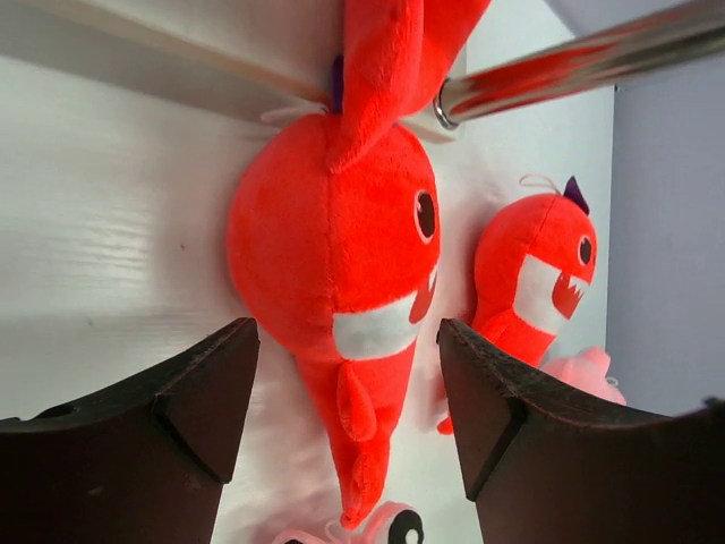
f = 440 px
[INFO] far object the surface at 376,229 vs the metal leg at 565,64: The metal leg at 565,64
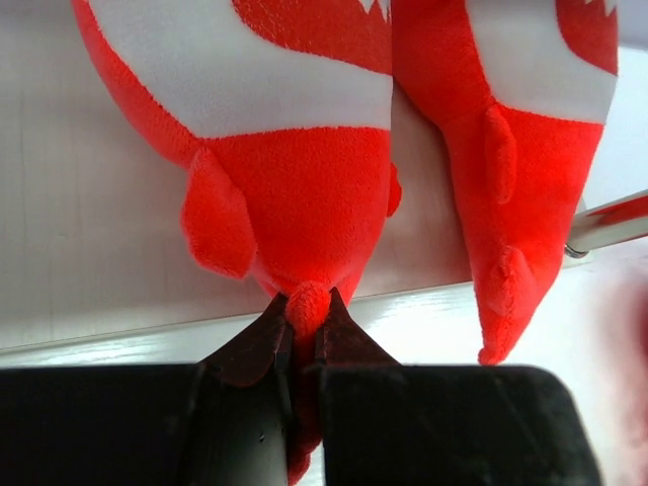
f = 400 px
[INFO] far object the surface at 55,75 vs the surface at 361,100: The surface at 55,75
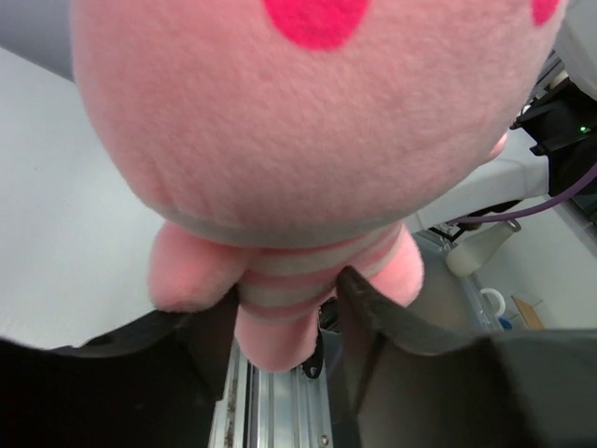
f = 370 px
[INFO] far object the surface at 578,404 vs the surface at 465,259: The surface at 465,259
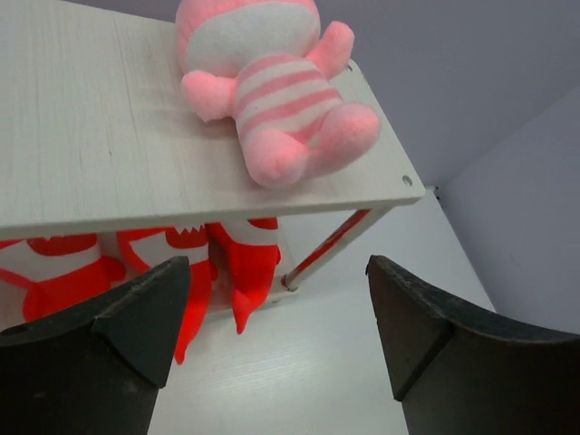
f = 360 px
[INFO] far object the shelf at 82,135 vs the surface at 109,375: The shelf at 82,135
